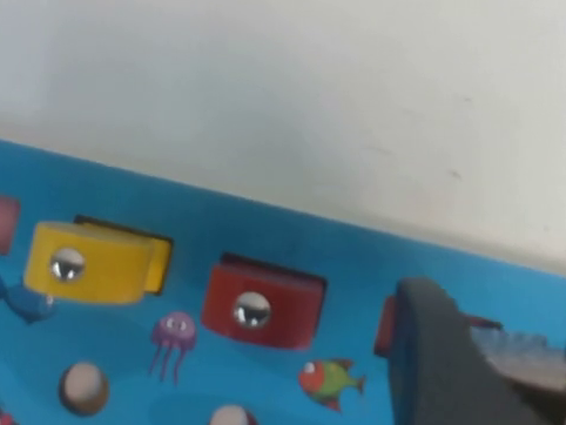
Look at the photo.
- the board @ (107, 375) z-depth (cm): 17.2
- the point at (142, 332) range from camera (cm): 17.1
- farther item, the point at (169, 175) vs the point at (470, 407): point at (169, 175)
